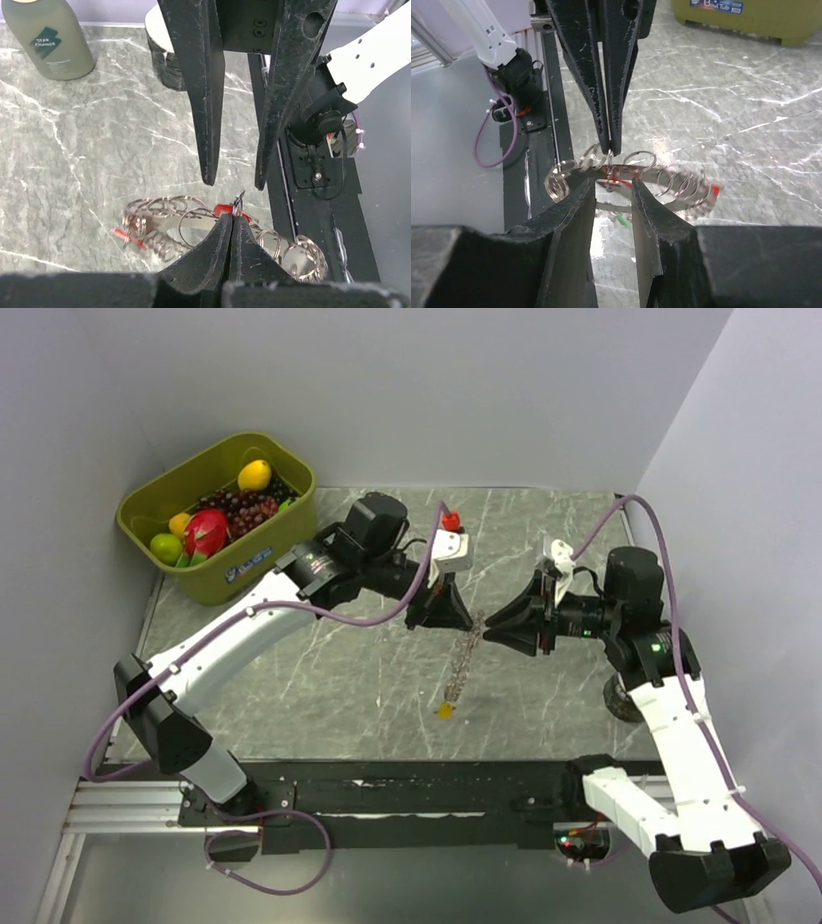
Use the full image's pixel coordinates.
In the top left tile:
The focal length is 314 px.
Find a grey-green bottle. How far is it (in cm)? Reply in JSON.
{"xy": [53, 37], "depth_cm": 42.5}
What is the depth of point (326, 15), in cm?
11.0
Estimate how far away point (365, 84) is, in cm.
38.2
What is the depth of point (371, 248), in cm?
48.6
